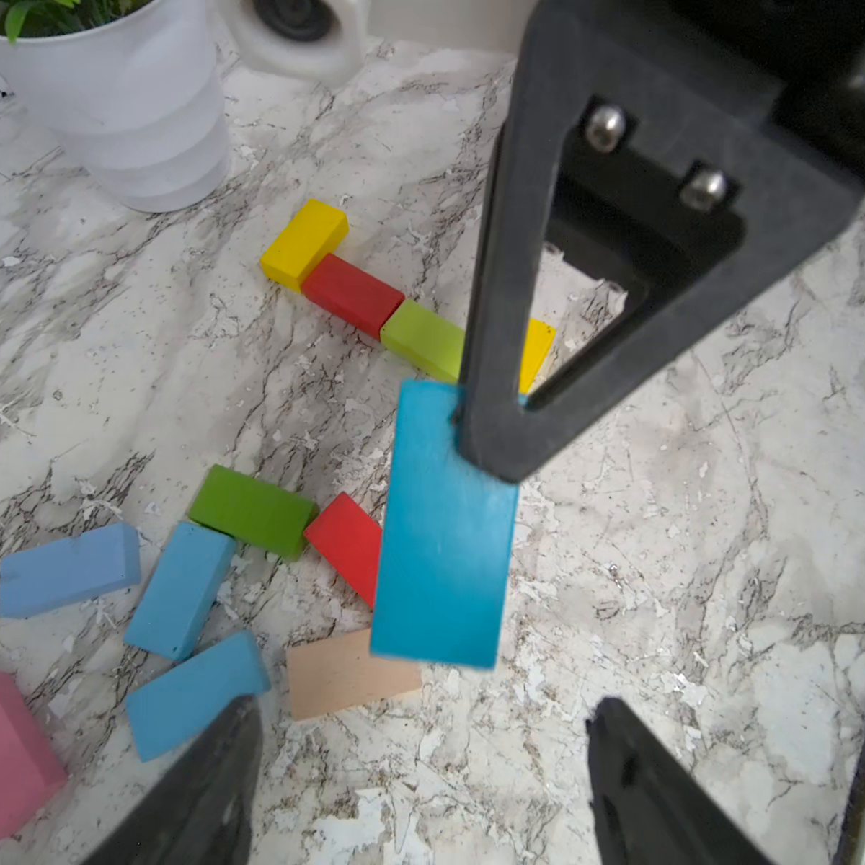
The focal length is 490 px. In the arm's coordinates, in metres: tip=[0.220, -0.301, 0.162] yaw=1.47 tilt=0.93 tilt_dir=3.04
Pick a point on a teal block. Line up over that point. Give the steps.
Teal block: pixel (444, 525)
Where the gripper would land: (418, 704)
Error right in the picture: about 0.005 m
Error up in the picture: about 0.033 m
Picture right, in the arm's axes = (cos(yaw), sin(yaw)) = (cos(1.47), sin(1.47)) = (0.101, 0.995)
Picture up, in the arm's axes = (-sin(yaw), cos(yaw)) = (-0.995, 0.101)
Move = error right * picture right + error up * picture up = 0.005 * (0.101, 0.995) + 0.033 * (-0.995, 0.101) = (-0.032, 0.008) m
New position = tip + move = (0.220, -0.301) + (-0.032, 0.008) = (0.188, -0.293) m
Length of the move = sqrt((-0.032)^2 + 0.008^2) = 0.033 m
Lined up before moving (within 0.02 m)? 0.033 >= 0.02, so no
